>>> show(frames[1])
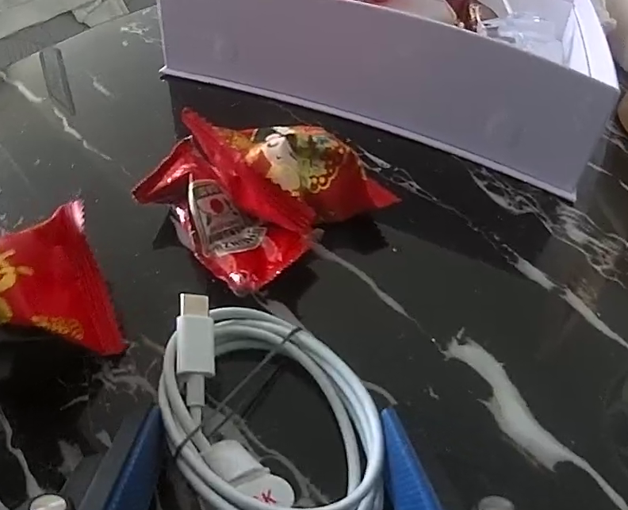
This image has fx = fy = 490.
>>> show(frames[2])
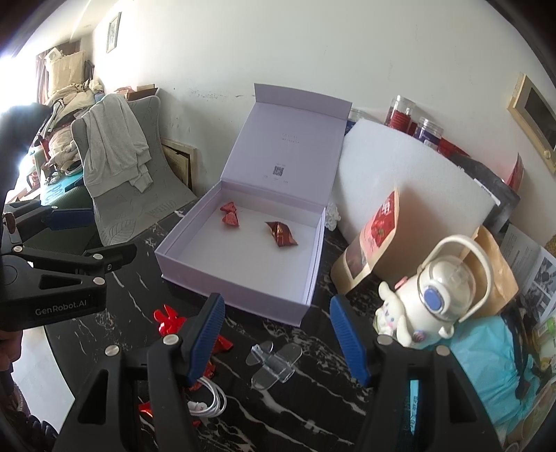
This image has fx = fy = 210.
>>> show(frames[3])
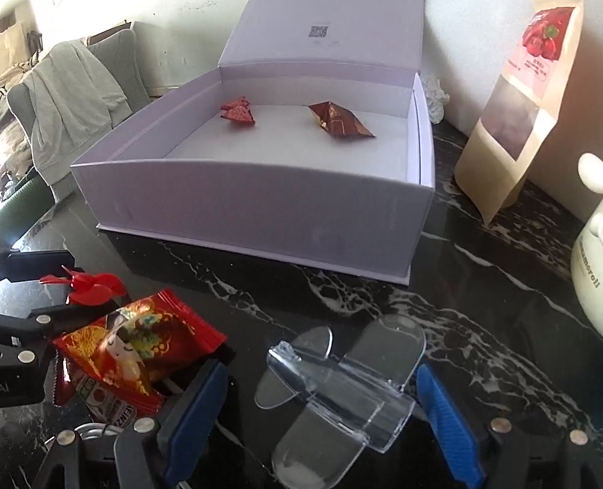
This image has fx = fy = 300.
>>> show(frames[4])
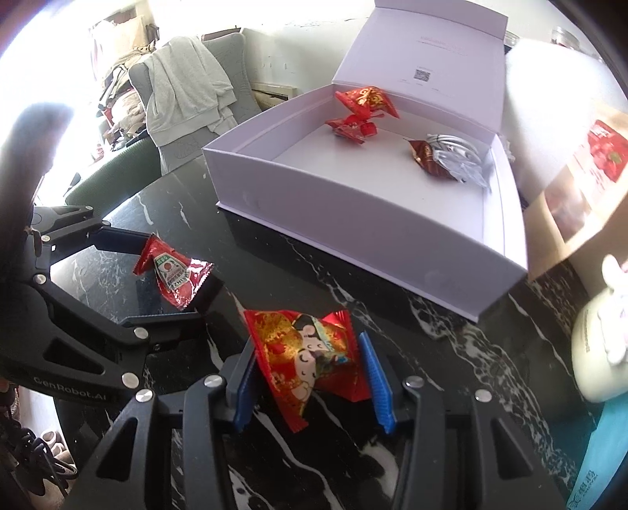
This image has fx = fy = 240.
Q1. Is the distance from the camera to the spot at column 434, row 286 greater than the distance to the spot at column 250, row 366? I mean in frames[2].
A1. nope

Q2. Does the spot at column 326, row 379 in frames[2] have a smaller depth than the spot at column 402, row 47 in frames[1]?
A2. nope

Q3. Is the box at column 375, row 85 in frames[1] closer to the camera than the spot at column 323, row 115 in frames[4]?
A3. yep

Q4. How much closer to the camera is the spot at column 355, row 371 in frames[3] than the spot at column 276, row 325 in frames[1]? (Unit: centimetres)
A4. 3.8 cm

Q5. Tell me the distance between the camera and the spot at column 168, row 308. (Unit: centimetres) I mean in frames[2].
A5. 25.3 cm

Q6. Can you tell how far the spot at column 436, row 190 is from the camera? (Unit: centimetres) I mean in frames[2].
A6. 25.0 cm

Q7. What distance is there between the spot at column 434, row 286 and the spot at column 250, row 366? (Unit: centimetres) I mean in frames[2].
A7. 23.5 cm

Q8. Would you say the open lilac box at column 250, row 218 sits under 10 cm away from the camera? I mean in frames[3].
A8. nope

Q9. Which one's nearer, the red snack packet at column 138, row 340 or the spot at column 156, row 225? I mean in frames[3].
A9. the red snack packet at column 138, row 340

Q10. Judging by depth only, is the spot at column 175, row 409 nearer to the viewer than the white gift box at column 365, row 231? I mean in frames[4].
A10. yep

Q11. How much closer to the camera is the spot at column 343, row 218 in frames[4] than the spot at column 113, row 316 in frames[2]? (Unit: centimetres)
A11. 10.1 cm

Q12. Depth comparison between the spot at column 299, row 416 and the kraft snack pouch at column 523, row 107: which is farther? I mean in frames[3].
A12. the kraft snack pouch at column 523, row 107

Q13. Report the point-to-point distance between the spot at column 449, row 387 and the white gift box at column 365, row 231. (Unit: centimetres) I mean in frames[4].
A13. 10.6 cm

